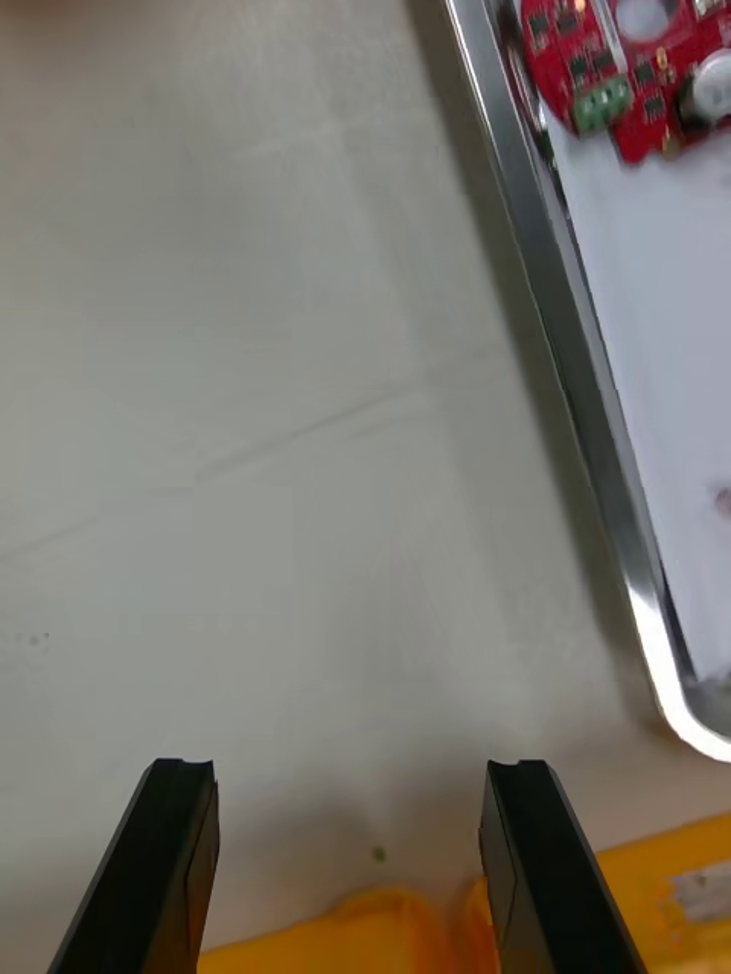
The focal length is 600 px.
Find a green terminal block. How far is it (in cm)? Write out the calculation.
Pixel: (600, 107)
Edges: (594, 87), (611, 124)
Span in pixels = √((611 - 594)² + (124 - 87)²) = 41 px
True span ≈ 1.3 cm
Depth = focal length · true span / span in pixels = 600 · 1.3 / 41 = 19.0 cm
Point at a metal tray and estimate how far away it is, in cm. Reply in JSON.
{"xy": [518, 143], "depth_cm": 19.2}
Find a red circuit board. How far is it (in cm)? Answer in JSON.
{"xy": [562, 49], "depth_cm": 19.6}
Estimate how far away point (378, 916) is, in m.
0.270
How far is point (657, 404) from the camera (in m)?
0.223
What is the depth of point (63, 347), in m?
0.230
